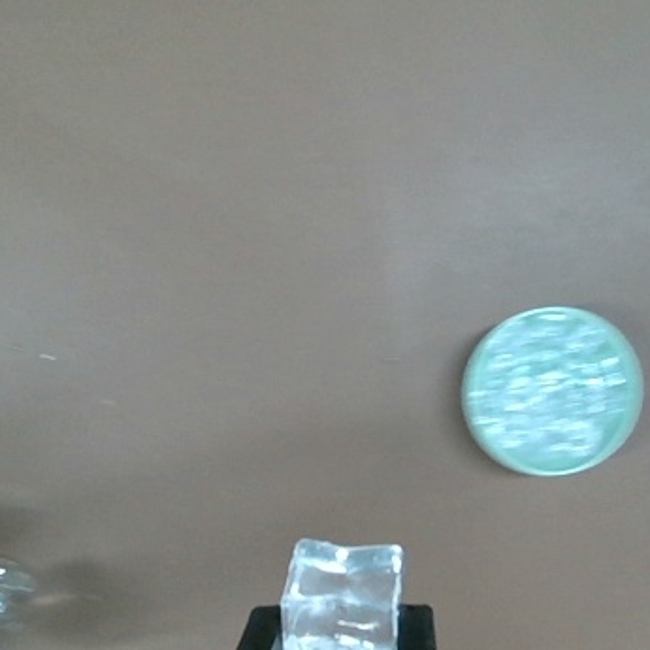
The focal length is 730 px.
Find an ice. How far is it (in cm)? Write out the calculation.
Pixel: (340, 601)
Edges: (281, 605), (397, 613)
Size in the image = √((397 - 281)² + (613 - 605)²) = 116 px
Physical size ≈ 2.5 cm
Distance = focal length × physical size / size in the image = 730 × 2.5 / 116 = 15.7 cm
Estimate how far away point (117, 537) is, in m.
0.66
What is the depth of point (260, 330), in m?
0.64
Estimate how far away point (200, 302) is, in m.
0.64
